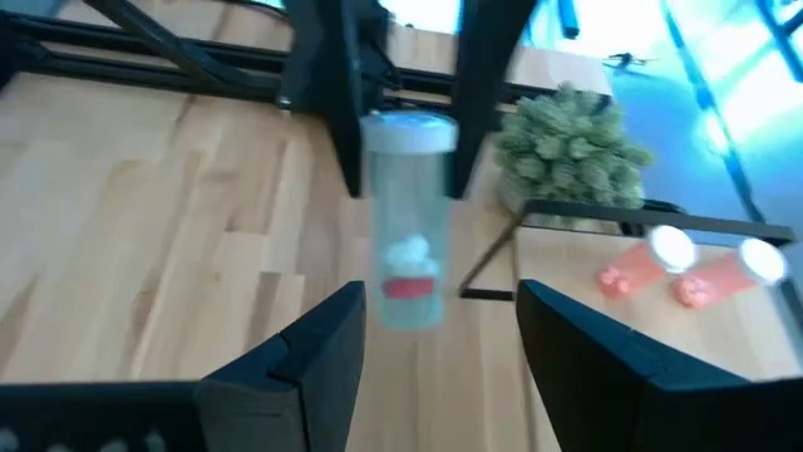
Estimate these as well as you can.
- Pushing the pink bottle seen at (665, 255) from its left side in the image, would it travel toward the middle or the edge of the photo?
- the edge
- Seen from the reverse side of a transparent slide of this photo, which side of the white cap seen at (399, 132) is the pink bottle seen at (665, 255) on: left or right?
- left
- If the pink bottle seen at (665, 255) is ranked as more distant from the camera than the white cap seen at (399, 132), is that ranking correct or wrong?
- correct
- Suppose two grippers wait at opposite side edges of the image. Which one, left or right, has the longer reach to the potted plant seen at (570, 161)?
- left
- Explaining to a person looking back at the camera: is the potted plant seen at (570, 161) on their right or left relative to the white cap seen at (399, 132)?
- left
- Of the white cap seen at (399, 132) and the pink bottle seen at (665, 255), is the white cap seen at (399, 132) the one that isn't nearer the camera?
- no
